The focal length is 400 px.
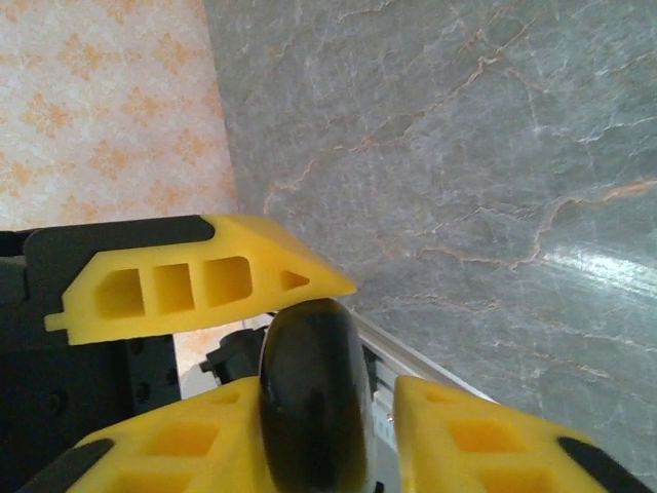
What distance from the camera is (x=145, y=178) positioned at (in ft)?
2.096

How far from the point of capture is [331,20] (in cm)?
33.7

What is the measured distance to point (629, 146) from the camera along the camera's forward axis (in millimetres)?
188

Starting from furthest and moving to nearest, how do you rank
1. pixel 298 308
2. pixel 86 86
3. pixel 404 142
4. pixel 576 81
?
pixel 86 86 → pixel 404 142 → pixel 576 81 → pixel 298 308

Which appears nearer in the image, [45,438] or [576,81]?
[45,438]

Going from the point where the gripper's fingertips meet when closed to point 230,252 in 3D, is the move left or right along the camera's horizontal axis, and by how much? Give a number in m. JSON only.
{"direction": "left", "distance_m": 0.023}

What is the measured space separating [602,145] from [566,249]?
0.196 feet

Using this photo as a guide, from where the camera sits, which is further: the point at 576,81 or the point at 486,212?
the point at 486,212

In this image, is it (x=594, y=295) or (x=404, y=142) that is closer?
(x=594, y=295)

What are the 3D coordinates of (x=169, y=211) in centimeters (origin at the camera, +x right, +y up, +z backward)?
(-27.4, 5.4, -67.5)

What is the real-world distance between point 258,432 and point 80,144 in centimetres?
63.1

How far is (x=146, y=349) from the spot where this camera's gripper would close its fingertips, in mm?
77

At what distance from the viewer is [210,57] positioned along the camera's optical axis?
64.6 cm

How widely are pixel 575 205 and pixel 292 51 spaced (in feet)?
0.995

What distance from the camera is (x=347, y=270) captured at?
0.428 m

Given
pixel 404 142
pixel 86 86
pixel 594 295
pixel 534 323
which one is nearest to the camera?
pixel 594 295

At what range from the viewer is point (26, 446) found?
96 mm

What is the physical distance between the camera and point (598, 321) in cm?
22.3

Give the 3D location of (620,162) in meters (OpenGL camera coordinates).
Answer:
(0.140, 0.039, -0.193)

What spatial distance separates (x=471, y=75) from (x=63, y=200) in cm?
58.8

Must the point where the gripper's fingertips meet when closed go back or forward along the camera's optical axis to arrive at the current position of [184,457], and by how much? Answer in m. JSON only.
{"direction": "back", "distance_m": 0.035}

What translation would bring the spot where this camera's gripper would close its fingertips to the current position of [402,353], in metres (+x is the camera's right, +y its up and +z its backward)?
(0.068, -0.072, -0.296)

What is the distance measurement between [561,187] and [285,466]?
8.25 inches

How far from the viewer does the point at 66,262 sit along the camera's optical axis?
0.084 m

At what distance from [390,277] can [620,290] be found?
0.189 metres

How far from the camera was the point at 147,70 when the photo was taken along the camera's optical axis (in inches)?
23.65

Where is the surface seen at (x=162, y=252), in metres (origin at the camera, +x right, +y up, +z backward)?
(-0.037, -0.002, -0.088)
